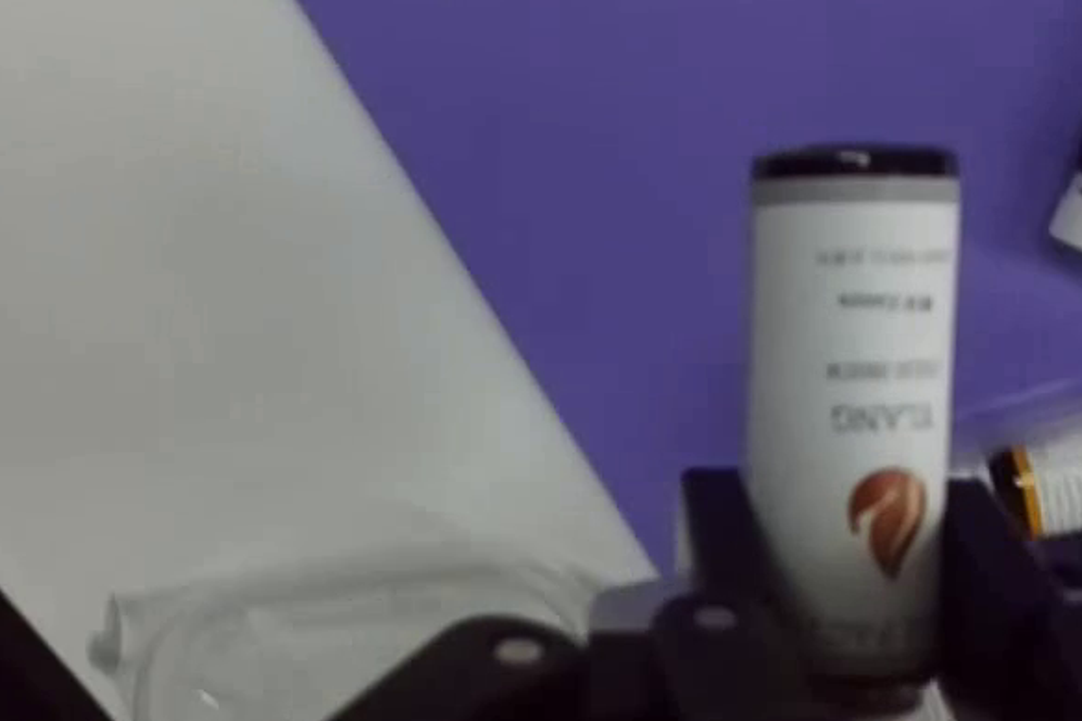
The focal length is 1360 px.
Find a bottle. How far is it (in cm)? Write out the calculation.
Position in the image: (851, 379)
Opposite edges: (840, 677), (857, 151)
Size in the image = sqrt((857 - 840)**2 + (677 - 151)**2) = 526 px
Real size ~ 5.8 cm
Depth = focal length * real size / size in the image = 1360 * 5.8 / 526 = 15.0 cm
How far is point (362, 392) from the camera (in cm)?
32.0
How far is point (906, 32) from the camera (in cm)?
28.2
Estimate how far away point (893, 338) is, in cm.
14.4
